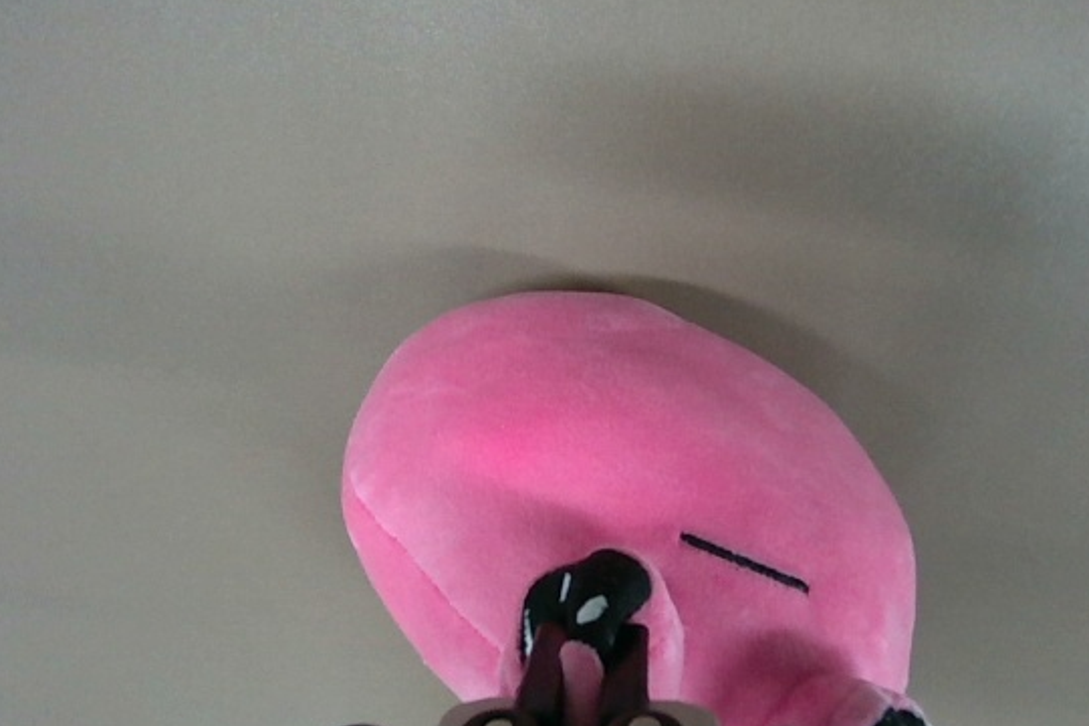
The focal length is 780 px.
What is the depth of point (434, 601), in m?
0.186
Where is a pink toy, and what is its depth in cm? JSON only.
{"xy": [541, 430], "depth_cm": 19.6}
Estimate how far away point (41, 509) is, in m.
0.320
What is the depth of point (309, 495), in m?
0.319
